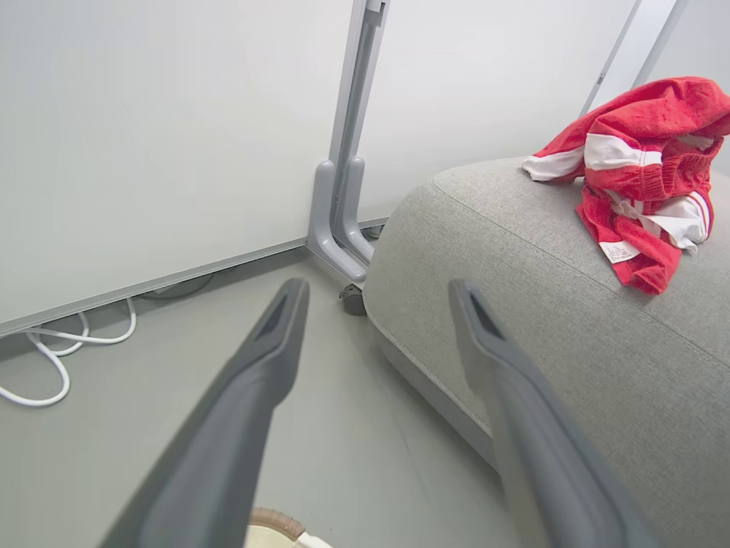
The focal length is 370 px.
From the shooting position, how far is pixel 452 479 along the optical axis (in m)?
0.508

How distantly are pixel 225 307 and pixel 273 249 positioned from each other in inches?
5.38

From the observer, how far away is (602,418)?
12.70 inches

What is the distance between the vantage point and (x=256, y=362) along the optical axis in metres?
0.080

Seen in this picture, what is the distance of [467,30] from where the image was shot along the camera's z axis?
0.713m

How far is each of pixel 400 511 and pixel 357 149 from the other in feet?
1.973

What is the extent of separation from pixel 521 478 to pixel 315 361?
23.20 inches

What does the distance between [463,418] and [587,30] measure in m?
1.155

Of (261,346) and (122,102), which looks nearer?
(261,346)

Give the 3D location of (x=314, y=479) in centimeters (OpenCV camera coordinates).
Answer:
(-6.3, 26.0, 48.0)

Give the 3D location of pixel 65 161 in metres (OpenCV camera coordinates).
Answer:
(-0.337, -0.127, 0.426)

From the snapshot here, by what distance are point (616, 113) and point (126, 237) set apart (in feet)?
2.013

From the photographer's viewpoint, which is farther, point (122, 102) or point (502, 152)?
point (502, 152)

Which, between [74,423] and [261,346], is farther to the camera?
[74,423]

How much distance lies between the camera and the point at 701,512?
27.5 centimetres

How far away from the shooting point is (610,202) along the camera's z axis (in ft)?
1.233

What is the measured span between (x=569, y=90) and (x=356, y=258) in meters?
0.953

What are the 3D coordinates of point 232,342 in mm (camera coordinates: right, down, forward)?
(-215, 112, 624)

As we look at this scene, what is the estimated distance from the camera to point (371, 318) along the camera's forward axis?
55.6cm

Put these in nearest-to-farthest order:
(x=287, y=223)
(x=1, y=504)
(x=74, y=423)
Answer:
(x=1, y=504), (x=74, y=423), (x=287, y=223)

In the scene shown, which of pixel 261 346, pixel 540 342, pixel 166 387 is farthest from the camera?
pixel 166 387

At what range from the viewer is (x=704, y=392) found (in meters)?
0.270

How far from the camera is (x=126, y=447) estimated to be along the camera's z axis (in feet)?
1.546
